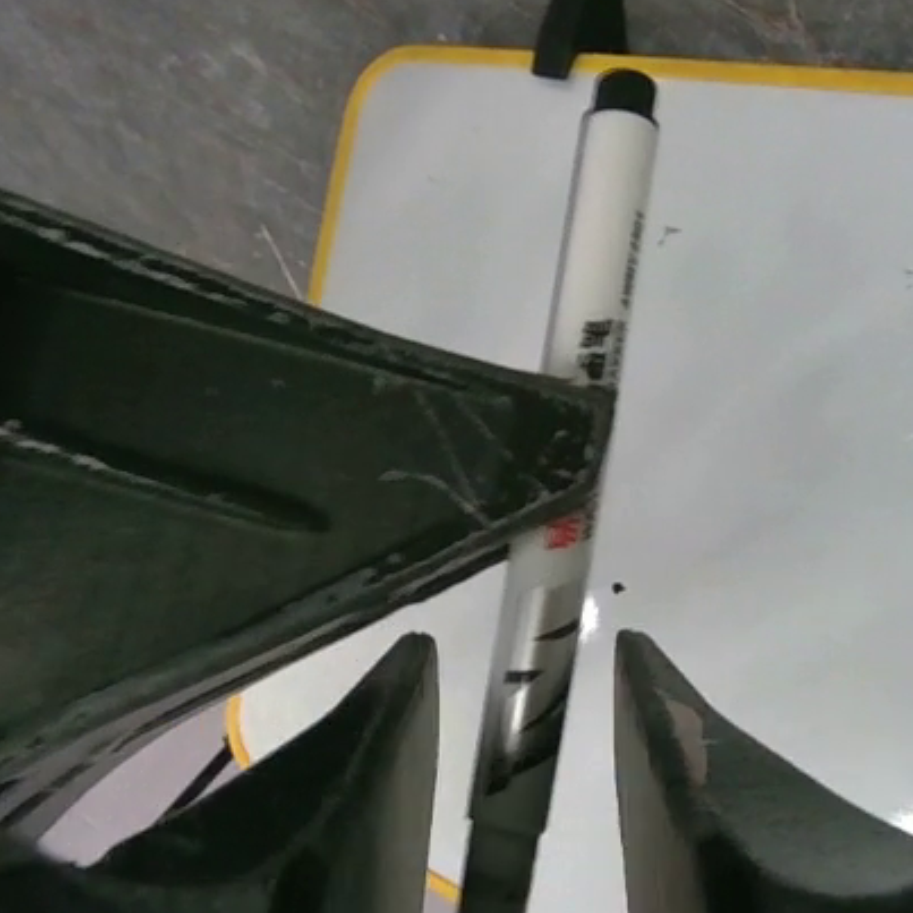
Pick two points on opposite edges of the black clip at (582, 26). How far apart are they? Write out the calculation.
True size ~ 2.8 cm
Edges: (540, 26), (626, 26)
Size in pixels = 626 - 540 = 86 px
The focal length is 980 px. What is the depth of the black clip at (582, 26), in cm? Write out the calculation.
Distance from the camera = focal length * true size / size in pixels = 980 * 2.8 / 86 = 31.9 cm
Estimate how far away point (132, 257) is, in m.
0.109
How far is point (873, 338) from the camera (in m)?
0.262
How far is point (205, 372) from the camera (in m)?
0.116
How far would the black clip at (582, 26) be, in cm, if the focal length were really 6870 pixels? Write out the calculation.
Distance from the camera = focal length * true size / size in pixels = 6870 * 2.8 / 86 = 223.7 cm
